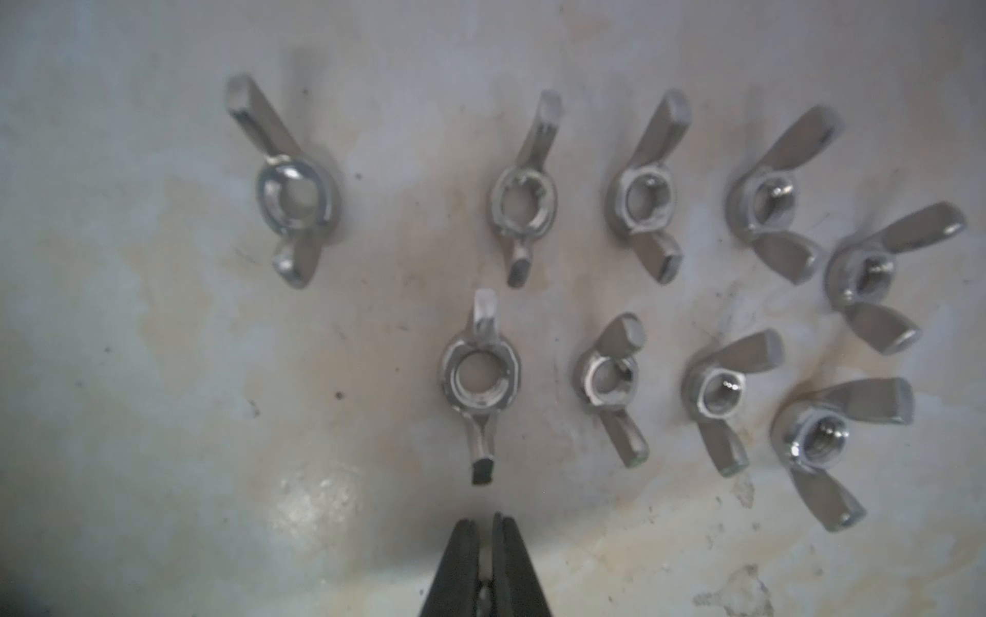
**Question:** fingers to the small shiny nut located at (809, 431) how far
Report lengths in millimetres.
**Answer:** about 91 mm

